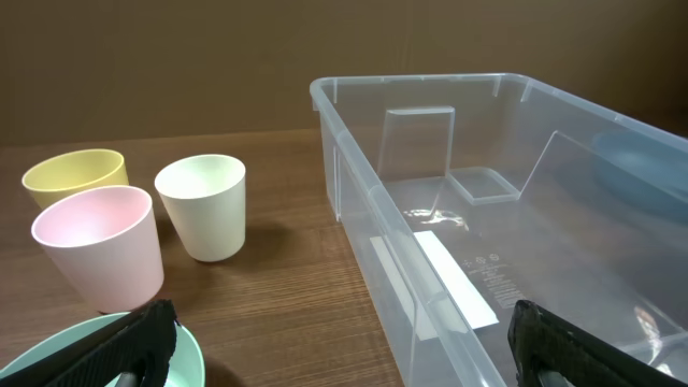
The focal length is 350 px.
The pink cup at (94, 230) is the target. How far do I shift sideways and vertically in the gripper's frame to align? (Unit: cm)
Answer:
left by 20.4 centimeters, then down by 7.9 centimeters
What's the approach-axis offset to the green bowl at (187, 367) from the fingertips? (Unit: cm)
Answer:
8.0 centimeters
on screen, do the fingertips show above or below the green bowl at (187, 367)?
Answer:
above
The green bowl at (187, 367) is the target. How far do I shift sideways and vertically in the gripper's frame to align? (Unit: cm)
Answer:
left by 10.0 centimeters, then down by 12.6 centimeters
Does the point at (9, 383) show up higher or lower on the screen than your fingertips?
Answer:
lower
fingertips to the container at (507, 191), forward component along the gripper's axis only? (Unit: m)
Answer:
0.338 meters
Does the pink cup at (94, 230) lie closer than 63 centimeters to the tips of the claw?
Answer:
yes
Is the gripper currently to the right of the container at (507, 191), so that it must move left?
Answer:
no
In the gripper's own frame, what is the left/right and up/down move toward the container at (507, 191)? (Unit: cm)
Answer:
right by 21.3 centimeters, then down by 12.4 centimeters
